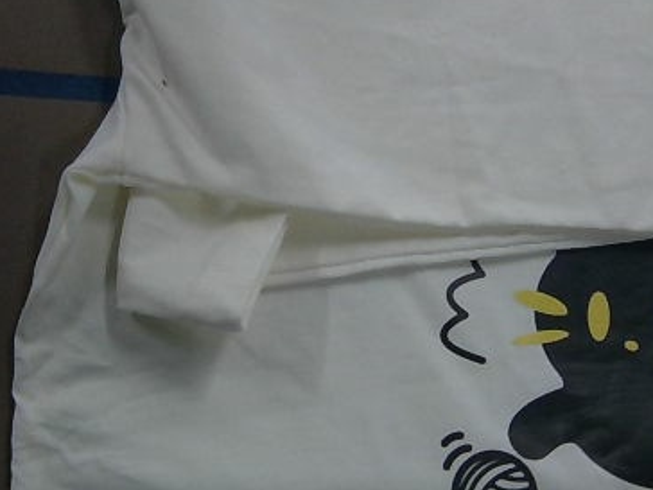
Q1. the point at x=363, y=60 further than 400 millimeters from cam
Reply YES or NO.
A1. NO

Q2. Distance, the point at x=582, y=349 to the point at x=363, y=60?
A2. Roughly 139 millimeters

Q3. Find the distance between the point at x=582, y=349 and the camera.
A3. Roughly 314 millimeters

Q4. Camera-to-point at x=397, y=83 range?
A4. Roughly 326 millimeters

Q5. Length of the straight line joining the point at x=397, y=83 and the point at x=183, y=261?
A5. Roughly 109 millimeters

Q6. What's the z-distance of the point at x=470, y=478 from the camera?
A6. Roughly 295 millimeters

